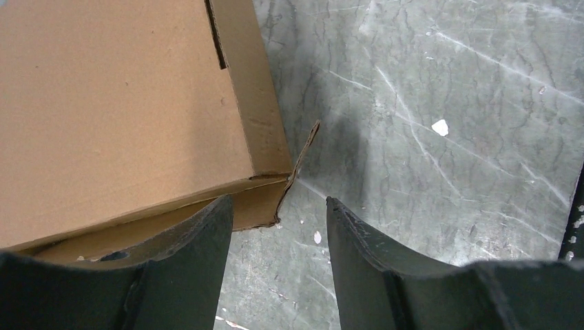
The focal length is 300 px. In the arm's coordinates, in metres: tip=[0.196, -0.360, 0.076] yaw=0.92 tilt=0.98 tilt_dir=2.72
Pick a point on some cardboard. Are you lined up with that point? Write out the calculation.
Cardboard: pixel (142, 132)
Spot straight below the gripper: (311, 196)
Gap right in the picture ≈ -0.087 m
Gap up in the picture ≈ 0.039 m
Picture right, in the arm's axes = (cos(yaw), sin(yaw)) = (cos(0.92), sin(0.92)) = (0.606, 0.796)
Picture up, in the arm's axes = (-sin(yaw), cos(yaw)) = (-0.796, 0.606)
Move = gap right × picture right + gap up × picture up = -0.087 × (0.606, 0.796) + 0.039 × (-0.796, 0.606) = (-0.084, -0.046) m
Goal = tip + move = (0.196, -0.360) + (-0.084, -0.046) = (0.112, -0.406) m
Distance to move = √((-0.084)² + (-0.046)²) = 0.096 m
Lined up (within 0.02 m)? 0.096 ≥ 0.02, so no
